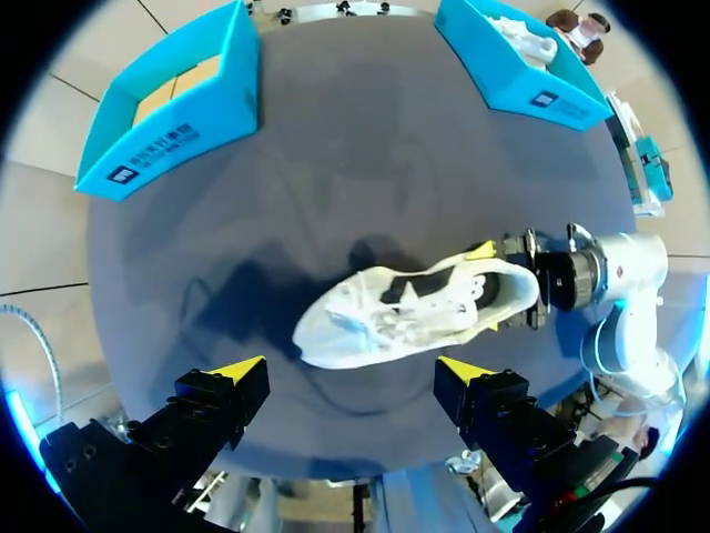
- The shoe at (411, 317) vs the surface at (374, 128): is the first one nearer the camera?
- Yes
- Range to the surface at (250, 163), in cm? Reply in plain English.
- The estimated depth of the surface at (250, 163) from the camera is 30.2 cm.
- Camera distance of the surface at (490, 221), in cm? Reply in plain English.
- In camera coordinates, the surface at (490, 221) has a depth of 30.8 cm.
- What's the z-distance of the surface at (231, 320) from the camera, in cm? Reply in plain English.
- The depth at the surface at (231, 320) is 31.2 cm.
- Which is further into the scene, the surface at (236, 370) or the surface at (327, 169)? Reply in plain English.
- Comparing how far the surface at (236, 370) and the surface at (327, 169) are from the camera, the farther is the surface at (327, 169).
- Tell me how far into the scene the surface at (223, 168) sits, measured from the camera. Measure in cm. Reply in plain English.
- Seen from the camera, the surface at (223, 168) lies at a depth of 30.1 cm.
- How far are the surface at (250, 163) and the shoe at (411, 317) from each other, in cm? Reply in plain English.
- From the surface at (250, 163) to the shoe at (411, 317) it is 30.6 cm.
